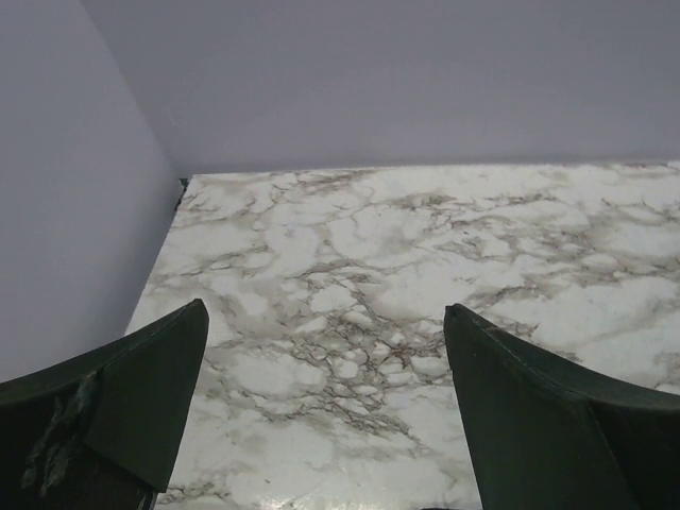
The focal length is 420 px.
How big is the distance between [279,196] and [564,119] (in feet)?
1.441

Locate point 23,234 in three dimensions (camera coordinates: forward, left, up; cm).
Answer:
(43.0, 33.3, 2.7)

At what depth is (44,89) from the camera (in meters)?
0.458

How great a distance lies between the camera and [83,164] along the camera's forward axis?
0.516 m

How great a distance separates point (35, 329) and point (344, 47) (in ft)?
1.624

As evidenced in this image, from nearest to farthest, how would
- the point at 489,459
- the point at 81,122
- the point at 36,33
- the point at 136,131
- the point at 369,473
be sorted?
1. the point at 489,459
2. the point at 369,473
3. the point at 36,33
4. the point at 81,122
5. the point at 136,131

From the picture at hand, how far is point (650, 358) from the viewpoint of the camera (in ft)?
1.463

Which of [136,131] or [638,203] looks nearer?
[638,203]

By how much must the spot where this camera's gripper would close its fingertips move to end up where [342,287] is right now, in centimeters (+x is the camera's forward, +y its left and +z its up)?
(39.6, -0.6, -1.7)

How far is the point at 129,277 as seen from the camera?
59.8 cm

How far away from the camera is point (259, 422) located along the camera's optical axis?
447 mm

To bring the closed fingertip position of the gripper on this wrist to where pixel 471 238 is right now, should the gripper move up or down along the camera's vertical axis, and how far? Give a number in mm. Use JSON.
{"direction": "up", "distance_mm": 48}

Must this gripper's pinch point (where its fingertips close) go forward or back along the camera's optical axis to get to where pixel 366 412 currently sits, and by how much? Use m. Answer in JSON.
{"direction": "forward", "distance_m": 0.293}

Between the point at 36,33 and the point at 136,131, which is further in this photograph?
the point at 136,131

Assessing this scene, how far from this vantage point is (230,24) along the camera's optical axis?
0.531 metres

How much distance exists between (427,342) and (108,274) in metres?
0.427

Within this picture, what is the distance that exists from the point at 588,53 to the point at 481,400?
58.1cm

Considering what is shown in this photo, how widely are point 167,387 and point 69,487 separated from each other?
0.040 metres

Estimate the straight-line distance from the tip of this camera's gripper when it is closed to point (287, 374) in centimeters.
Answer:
35.2

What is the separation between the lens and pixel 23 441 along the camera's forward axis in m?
0.064

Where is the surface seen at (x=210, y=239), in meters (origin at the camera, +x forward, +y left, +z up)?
(0.621, 0.197, 0.031)

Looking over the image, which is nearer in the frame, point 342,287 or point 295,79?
point 342,287

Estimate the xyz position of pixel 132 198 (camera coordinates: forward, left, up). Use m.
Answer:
(0.611, 0.311, 0.091)

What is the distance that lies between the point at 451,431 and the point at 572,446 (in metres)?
0.389

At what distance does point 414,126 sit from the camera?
62.9 cm

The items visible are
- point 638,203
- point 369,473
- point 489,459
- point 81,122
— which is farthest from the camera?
point 638,203

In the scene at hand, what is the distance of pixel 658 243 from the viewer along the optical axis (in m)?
0.536
